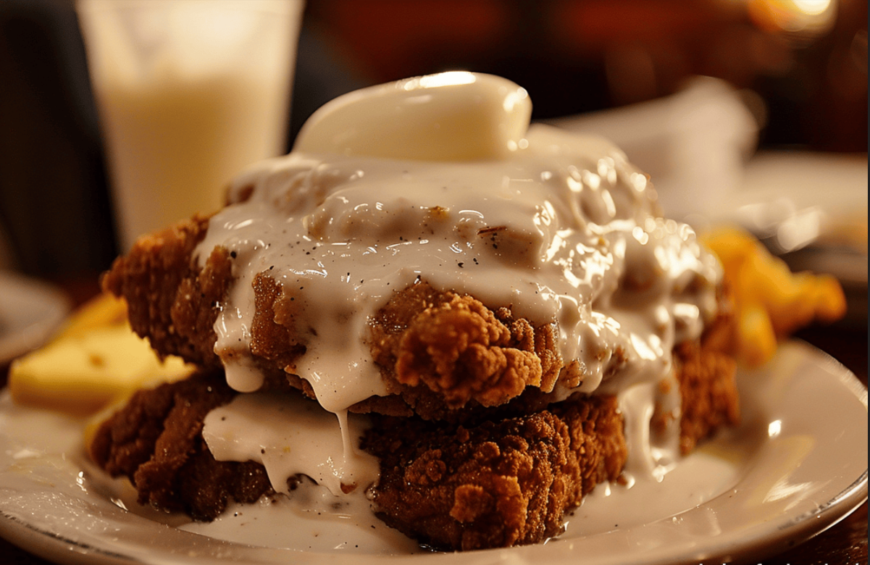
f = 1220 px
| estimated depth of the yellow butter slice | 29.2 cm |
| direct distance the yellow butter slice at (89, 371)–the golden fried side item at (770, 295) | 17.8 cm |
